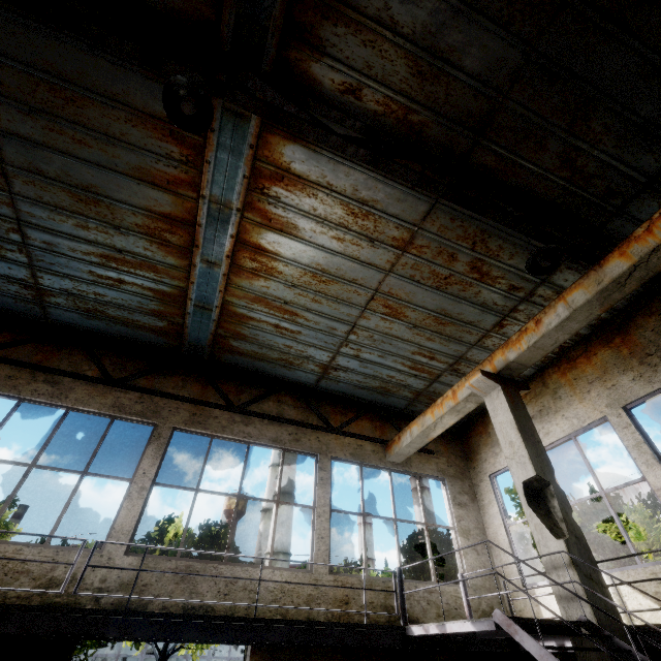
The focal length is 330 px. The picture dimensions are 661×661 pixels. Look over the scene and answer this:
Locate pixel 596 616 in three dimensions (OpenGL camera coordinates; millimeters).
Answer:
(3256, -3497, -4047)

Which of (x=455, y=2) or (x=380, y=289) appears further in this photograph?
(x=380, y=289)

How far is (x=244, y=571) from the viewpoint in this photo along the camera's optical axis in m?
6.64

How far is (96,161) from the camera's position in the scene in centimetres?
566

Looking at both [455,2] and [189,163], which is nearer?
[455,2]

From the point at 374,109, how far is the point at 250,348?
6.26 metres

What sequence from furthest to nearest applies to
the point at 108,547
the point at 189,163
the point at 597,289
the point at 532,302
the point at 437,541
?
1. the point at 437,541
2. the point at 532,302
3. the point at 108,547
4. the point at 189,163
5. the point at 597,289

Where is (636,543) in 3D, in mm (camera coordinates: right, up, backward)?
(10467, -7290, -11297)

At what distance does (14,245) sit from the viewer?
22.4ft

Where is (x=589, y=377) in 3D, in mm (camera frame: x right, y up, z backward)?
(6134, -1114, -7836)

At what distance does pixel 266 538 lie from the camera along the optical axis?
42812 mm

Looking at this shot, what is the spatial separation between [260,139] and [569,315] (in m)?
5.85

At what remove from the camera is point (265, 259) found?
7027mm

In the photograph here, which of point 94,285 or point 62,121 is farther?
point 94,285

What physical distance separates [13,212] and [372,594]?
1067cm

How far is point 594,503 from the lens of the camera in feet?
45.1

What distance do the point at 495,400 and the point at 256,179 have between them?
6.08 metres

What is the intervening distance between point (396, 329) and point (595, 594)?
221 inches

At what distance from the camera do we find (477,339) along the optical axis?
8.45 m

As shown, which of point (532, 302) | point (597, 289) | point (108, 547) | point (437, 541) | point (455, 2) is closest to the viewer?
point (455, 2)

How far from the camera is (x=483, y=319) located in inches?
314

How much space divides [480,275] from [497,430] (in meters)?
3.18

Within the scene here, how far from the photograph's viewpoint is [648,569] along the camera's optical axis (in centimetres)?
594
